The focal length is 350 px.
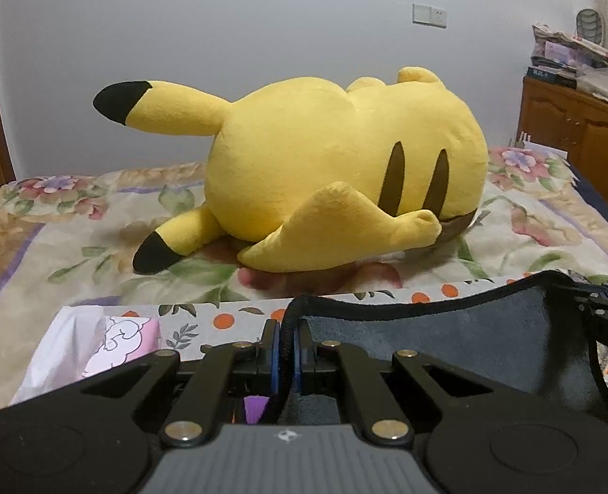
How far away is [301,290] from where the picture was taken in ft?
1.306

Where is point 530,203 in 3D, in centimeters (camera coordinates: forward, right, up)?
(62.0, 47.6, 9.1)

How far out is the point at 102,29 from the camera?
1.045 meters

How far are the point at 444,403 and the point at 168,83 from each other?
0.408m

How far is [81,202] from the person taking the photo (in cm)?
56.2

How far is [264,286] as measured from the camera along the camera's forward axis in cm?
40.2

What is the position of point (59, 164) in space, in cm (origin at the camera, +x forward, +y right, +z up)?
(131.1, -113.8, 38.7)

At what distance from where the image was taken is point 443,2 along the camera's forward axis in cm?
118.2

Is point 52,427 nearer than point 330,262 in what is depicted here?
Yes

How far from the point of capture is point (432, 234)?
397mm

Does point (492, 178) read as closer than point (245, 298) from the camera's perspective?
No

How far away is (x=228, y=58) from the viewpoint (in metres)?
1.230

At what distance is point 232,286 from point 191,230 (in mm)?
106

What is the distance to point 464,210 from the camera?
0.432m

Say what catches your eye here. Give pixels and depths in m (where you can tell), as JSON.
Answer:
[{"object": "pink tissue pack", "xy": [102, 353], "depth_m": 0.212}, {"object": "wooden cabinet", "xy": [590, 146]}, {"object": "big yellow plush toy", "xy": [334, 185], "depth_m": 0.310}, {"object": "towel", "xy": [441, 344]}, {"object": "flowered bedspread", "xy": [51, 240], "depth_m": 0.449}]

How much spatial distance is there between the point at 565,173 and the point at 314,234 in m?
0.809

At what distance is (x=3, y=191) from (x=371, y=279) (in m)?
0.746

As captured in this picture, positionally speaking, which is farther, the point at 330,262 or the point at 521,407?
the point at 330,262
